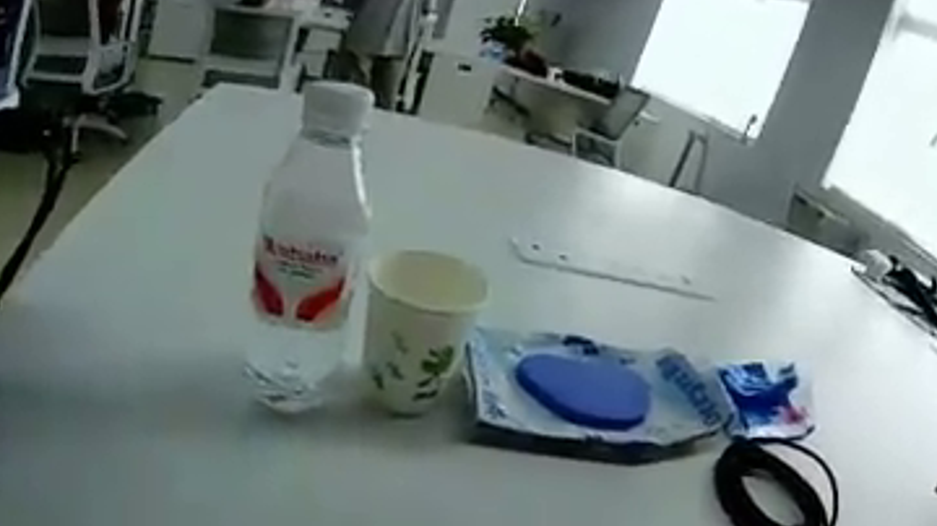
- the paper cup @ 428,339 measured length: 0.095 m
- the blue disc @ 589,391 z-depth: 0.387 m
- the paper cup @ 428,339 breadth: 0.054 m
- camera range to the paper cup @ 428,339: 0.289 m
